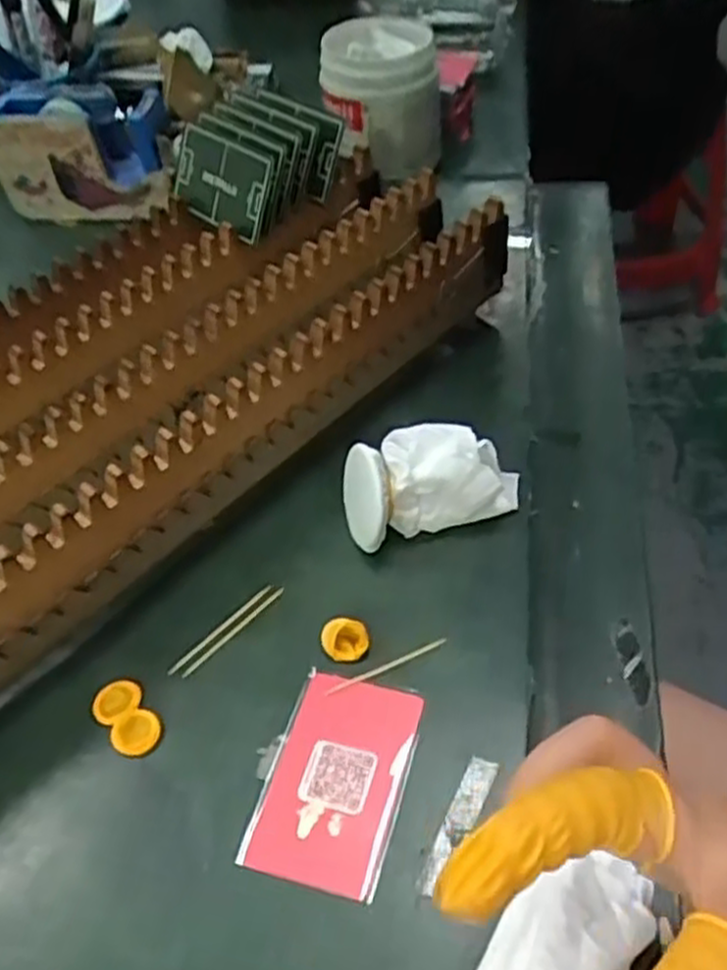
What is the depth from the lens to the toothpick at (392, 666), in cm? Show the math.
Opposite edges: (325, 693), (446, 641)
Physical size across the view ≈ 6.1 cm
Apparent size = √((446 - 325)² + (693 - 641)²) = 132 px
Focal length ≈ 790 px
Depth = focal length × physical size / apparent size = 790 × 6.1 / 132 = 36.5 cm
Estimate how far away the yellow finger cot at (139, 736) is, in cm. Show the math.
Opposite edges: (109, 732), (163, 732)
Physical size across the view ≈ 2.4 cm
Apparent size = 163 - 109 = 54 px
Depth = focal length × physical size / apparent size = 790 × 2.4 / 54 = 35.1 cm
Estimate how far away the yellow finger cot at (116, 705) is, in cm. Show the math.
Opposite edges: (93, 717), (140, 685)
Physical size across the view ≈ 2.6 cm
Apparent size = √((140 - 93)² + (717 - 685)²) = 57 px
Depth = focal length × physical size / apparent size = 790 × 2.6 / 57 = 36.0 cm
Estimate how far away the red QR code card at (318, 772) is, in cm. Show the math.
Opposite edges: (361, 682), (302, 885)
Physical size across the view ≈ 9.0 cm
Apparent size = √((361 - 302)² + (885 - 682)²) = 211 px
Depth = focal length × physical size / apparent size = 790 × 9.0 / 211 = 33.7 cm
